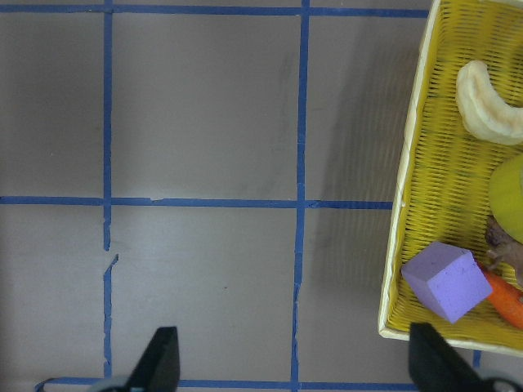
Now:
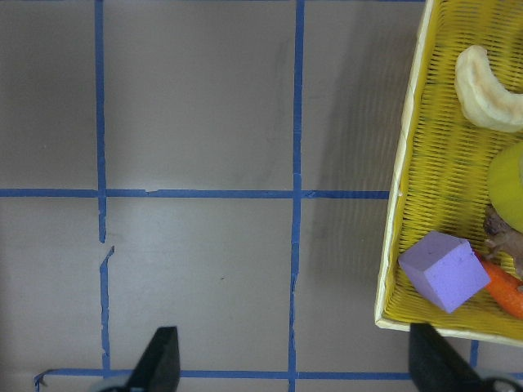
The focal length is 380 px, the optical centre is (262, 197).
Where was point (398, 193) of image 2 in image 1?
[401, 204]
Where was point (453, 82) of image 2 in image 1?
[455, 96]
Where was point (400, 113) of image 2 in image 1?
[402, 125]
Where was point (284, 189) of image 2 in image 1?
[288, 198]
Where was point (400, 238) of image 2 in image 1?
[402, 248]
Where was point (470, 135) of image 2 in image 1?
[471, 148]
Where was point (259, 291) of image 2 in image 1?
[262, 300]
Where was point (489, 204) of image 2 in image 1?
[491, 215]
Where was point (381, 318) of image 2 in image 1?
[384, 328]
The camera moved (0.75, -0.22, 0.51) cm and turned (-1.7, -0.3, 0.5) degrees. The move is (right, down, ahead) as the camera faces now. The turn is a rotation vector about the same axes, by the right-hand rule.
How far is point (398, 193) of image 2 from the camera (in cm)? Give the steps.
In image 1: (401, 204)
Lens distortion: small
Without the rotation = (401, 204) rotated by (1.7, 0.3, -0.5) degrees = (403, 192)
Parallax in x = 403 − 398 = 5 px, too small to triangulate
Estimated depth ≈ 40.3 cm
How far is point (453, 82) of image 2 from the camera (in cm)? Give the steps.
In image 1: (455, 96)
Lens distortion: small
Without the rotation = (455, 96) rotated by (1.7, 0.3, -0.5) degrees = (458, 82)
Parallax in x = 458 − 453 = 5 px, too small to triangulate
Estimated depth ≈ 44.9 cm
